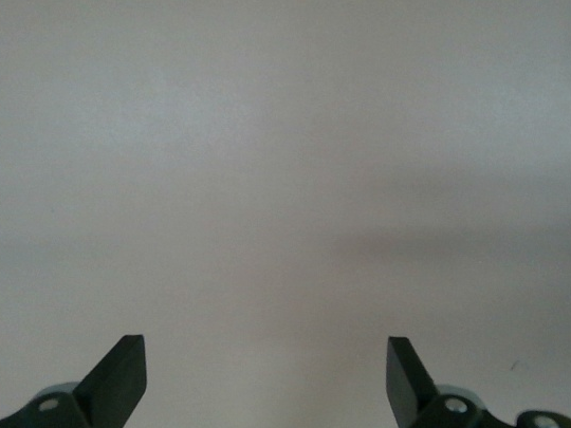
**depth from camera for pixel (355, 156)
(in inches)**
23.1 in.

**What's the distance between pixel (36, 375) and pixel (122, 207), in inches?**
~12.5 in

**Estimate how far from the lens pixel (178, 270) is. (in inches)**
I'd say 24.7 in.

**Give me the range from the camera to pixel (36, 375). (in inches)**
That's 26.2 in.

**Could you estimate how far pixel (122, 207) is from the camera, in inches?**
Pixel (122, 207) sits about 24.2 in away.

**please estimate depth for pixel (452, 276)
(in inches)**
Depth: 24.1 in.

